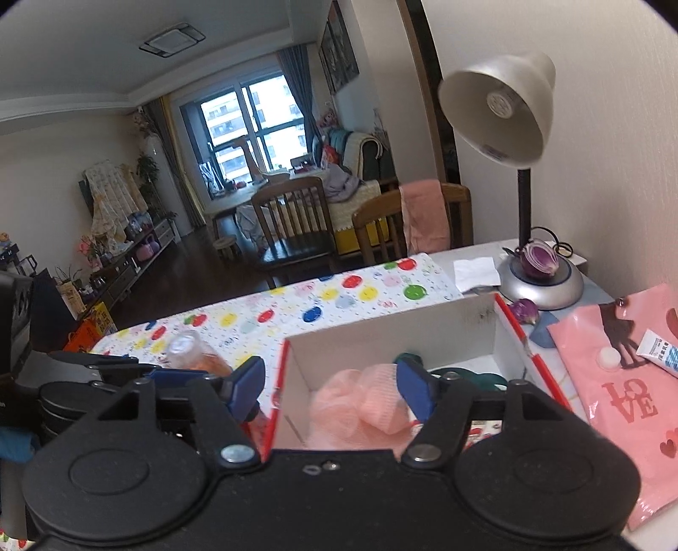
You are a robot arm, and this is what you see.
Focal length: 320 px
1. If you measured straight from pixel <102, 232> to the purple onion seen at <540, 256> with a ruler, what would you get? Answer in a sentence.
I get 3.78 m.
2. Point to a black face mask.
I don't see the black face mask anywhere in the frame.
